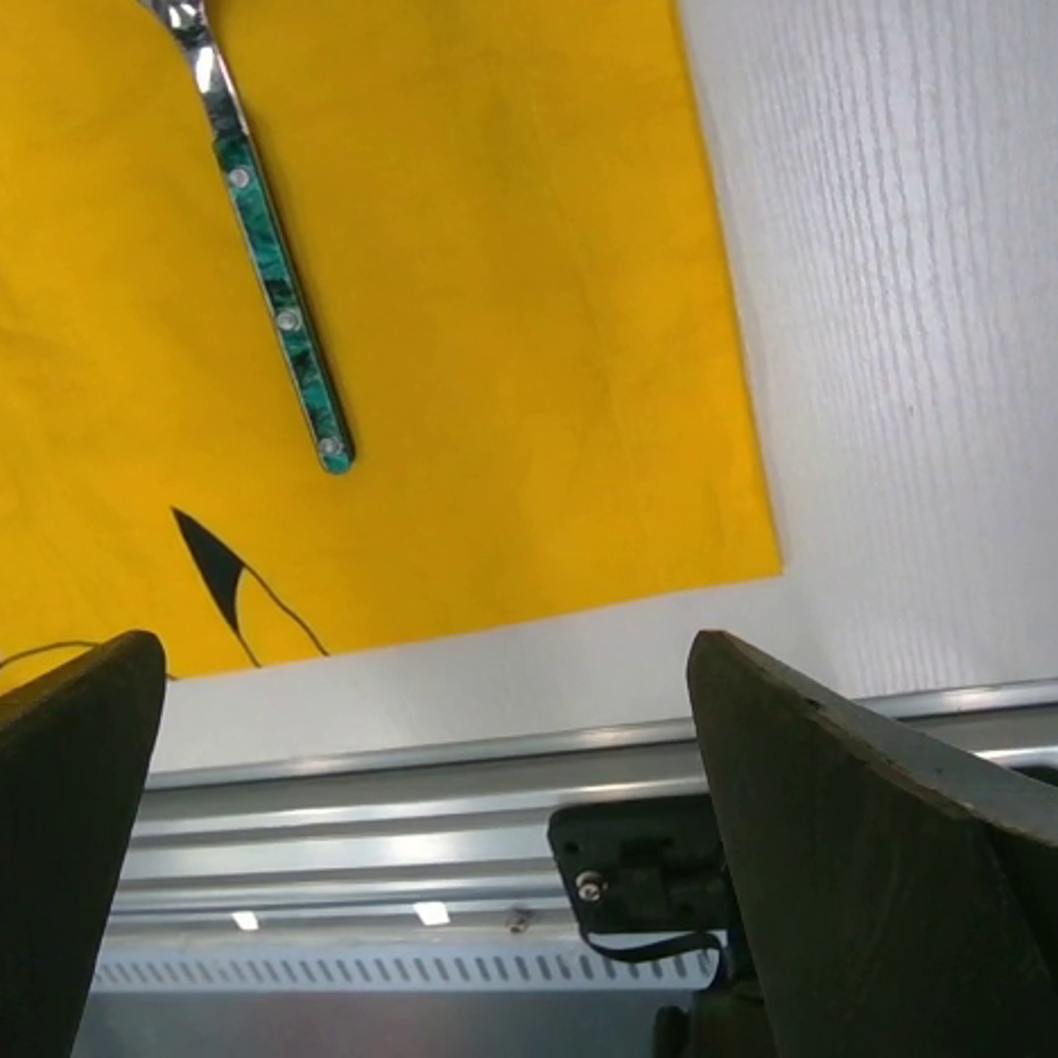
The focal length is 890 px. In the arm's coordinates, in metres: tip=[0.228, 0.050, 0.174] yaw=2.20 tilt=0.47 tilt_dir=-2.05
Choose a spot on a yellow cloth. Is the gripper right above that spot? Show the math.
Yellow cloth: at (1, 356)
Where the gripper would land: (537, 372)
Gap right in the picture: about -0.200 m
Gap up in the picture: about -0.008 m
Picture right, in the arm's axes = (cos(yaw), sin(yaw)) = (cos(2.20), sin(2.20)) = (-0.589, 0.808)
Picture up, in the arm's axes = (-sin(yaw), cos(yaw)) = (-0.808, -0.589)
Move = gap right * picture right + gap up * picture up = -0.200 * (-0.589, 0.808) + (-0.008) * (-0.808, -0.589) = (0.124, -0.157) m
Target = tip + move = (0.228, 0.050) + (0.124, -0.157) = (0.352, -0.107) m
Length of the move = sqrt(0.124^2 + (-0.157)^2) = 0.200 m
Lined up (within 0.02 m)? 0.200 >= 0.02, so no
